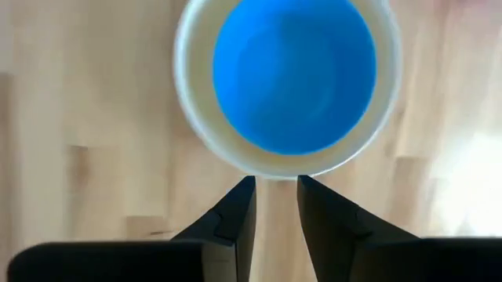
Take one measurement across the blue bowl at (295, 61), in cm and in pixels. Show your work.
True span ~ 11.4 cm
Edges: (213, 77), (375, 77)
Apparent span = 375 - 213 = 162 px
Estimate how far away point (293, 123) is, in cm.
22.5
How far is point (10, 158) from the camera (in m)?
0.210
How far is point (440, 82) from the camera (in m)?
0.253
